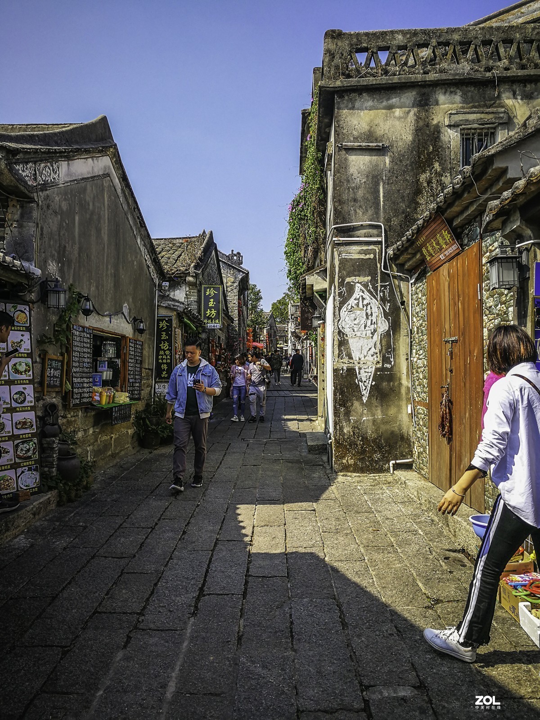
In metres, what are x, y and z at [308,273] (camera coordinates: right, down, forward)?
(0.84, -1.90, 11.20)

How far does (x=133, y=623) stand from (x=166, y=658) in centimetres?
52

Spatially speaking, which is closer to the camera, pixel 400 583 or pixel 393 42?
pixel 400 583

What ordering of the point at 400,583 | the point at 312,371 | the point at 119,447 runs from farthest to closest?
the point at 312,371
the point at 119,447
the point at 400,583

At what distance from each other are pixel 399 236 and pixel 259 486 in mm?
4484

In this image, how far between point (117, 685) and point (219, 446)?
7.75m

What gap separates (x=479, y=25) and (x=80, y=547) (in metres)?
10.8

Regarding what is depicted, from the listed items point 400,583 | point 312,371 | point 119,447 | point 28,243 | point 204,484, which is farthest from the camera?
point 312,371

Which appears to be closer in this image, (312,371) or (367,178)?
(367,178)

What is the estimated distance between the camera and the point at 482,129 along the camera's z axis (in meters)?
8.04

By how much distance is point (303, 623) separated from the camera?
11.1ft

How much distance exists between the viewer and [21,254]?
5.99m

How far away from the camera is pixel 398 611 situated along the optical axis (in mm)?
3518

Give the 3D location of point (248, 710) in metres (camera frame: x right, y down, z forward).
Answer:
(-0.10, 1.72, 2.49)

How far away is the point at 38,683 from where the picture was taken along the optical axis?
2691 mm

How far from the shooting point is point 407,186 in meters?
8.16

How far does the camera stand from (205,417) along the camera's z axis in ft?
22.7

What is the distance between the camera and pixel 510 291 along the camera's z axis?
4438mm

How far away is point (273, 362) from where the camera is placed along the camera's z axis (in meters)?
28.8

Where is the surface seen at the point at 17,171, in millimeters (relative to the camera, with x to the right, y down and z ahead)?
(-2856, -2134, 5758)

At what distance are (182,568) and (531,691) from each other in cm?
267

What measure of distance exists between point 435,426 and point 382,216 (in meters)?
3.57

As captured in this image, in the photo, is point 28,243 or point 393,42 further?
point 393,42
